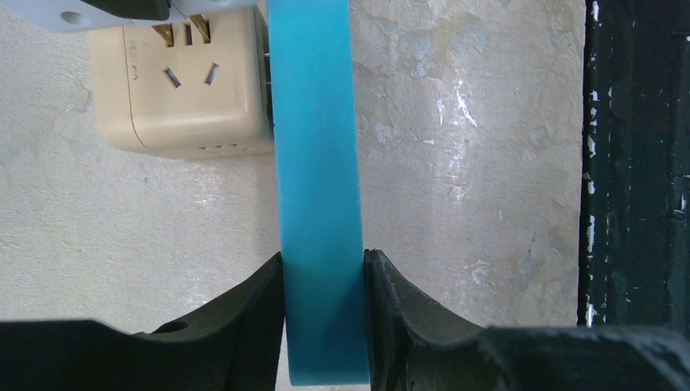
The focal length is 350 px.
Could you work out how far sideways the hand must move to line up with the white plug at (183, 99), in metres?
left by 0.049 metres
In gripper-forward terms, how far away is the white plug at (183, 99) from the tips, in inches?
0.9 inches
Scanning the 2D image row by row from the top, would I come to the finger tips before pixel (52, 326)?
yes
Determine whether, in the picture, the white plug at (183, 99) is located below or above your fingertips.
above
